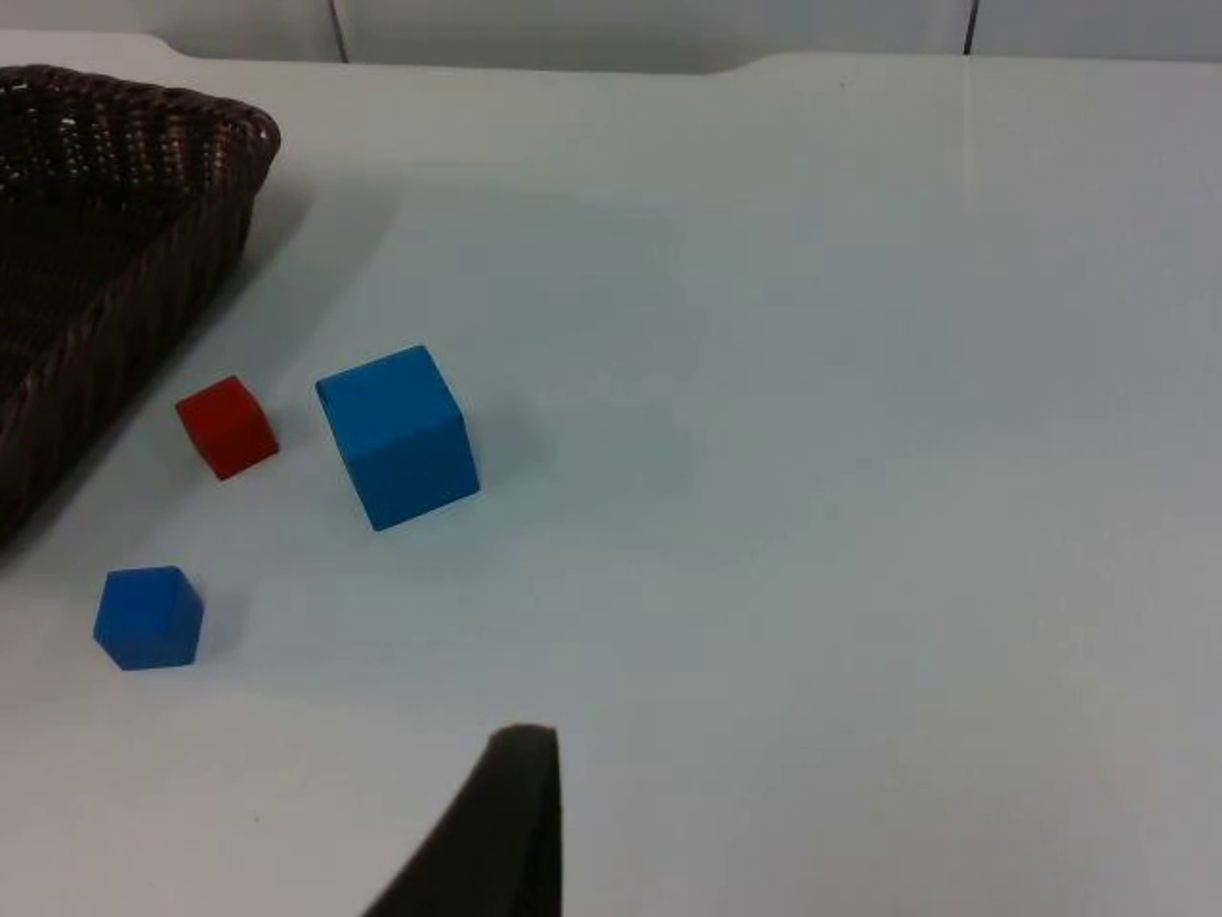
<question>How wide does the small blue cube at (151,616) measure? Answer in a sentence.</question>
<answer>The real-world width of the small blue cube at (151,616) is close to 4.0 cm.</answer>
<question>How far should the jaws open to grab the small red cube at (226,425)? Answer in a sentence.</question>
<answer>The estimated width of the small red cube at (226,425) is 3.2 cm.</answer>
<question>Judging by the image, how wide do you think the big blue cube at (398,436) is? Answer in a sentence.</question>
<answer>Side to side, the width of the big blue cube at (398,436) is about 5.0 cm.</answer>
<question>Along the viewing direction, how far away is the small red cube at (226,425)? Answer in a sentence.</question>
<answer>The camera is separated from the small red cube at (226,425) by 50.5 cm.</answer>
